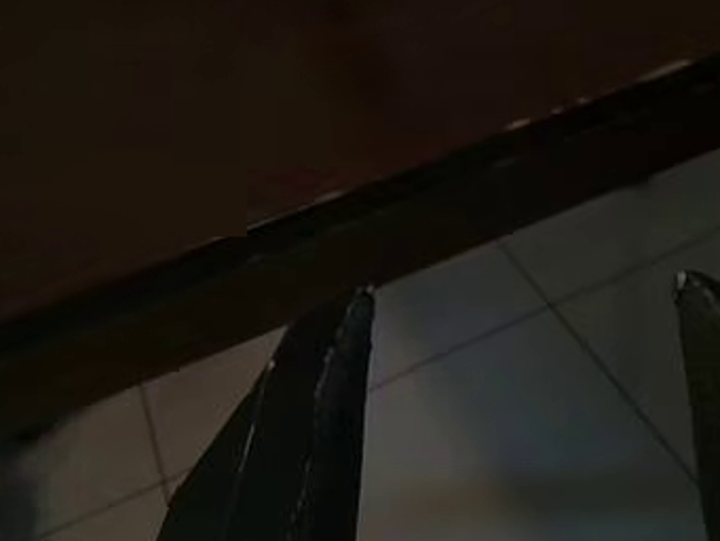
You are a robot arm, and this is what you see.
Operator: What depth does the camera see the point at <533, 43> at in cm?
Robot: Around 36.3 cm.
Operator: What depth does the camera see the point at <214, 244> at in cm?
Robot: Around 31.1 cm.
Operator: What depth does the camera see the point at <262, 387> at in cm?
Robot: Around 8.8 cm.
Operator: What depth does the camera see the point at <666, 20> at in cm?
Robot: Around 35.6 cm.
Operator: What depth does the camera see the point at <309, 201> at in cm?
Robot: Around 31.5 cm.
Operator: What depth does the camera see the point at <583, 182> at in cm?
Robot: Around 34.0 cm.
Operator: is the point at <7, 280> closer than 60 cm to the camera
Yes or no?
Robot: Yes.
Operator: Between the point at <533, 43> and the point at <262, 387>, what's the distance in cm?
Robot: Around 30.8 cm.
